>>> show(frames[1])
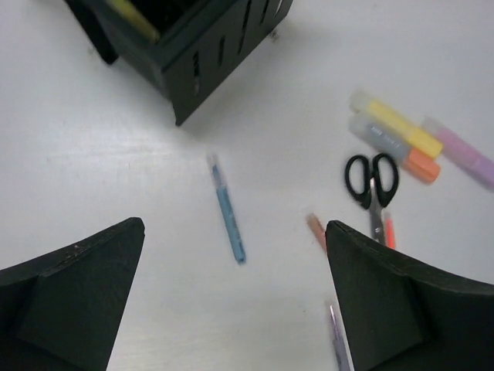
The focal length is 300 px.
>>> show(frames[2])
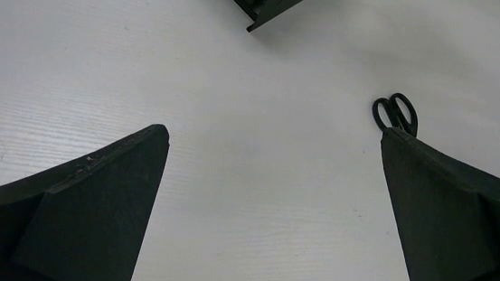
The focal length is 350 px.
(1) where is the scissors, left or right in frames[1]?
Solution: Right
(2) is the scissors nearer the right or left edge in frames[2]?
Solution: Right
